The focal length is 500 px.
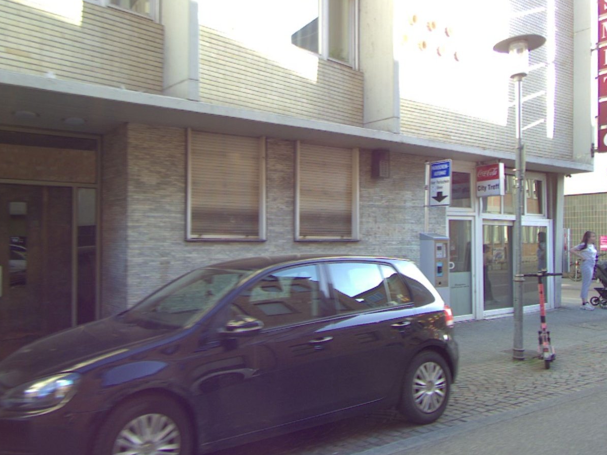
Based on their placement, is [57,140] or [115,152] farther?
[57,140]

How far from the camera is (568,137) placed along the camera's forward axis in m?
12.4

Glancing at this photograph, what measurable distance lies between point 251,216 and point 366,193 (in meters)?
2.24

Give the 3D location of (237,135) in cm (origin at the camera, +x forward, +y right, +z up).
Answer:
(755, -101, 135)

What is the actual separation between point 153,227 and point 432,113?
5581 mm

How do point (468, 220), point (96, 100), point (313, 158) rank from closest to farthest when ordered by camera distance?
point (96, 100) < point (313, 158) < point (468, 220)

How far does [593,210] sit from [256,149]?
67.4 ft

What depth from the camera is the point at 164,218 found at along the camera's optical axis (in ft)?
22.2

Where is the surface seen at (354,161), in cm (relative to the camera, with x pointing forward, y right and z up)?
(862, 85, 108)

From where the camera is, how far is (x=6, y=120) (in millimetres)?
6318

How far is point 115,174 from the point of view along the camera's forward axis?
6576 mm

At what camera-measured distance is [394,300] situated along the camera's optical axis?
14.7 feet

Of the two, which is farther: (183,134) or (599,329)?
(599,329)

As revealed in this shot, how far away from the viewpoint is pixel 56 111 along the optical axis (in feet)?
19.7

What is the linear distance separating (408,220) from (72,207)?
5.75m

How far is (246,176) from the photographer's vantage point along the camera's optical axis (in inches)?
298

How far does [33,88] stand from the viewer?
511cm

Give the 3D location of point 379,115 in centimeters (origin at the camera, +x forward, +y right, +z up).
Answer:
(840, 123, 178)

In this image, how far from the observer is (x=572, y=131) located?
40.5 feet

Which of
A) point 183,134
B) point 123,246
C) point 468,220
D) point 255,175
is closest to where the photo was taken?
point 123,246

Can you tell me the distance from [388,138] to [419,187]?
4.52 ft

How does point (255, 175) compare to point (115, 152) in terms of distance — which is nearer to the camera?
point (115, 152)

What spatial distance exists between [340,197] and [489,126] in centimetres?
399
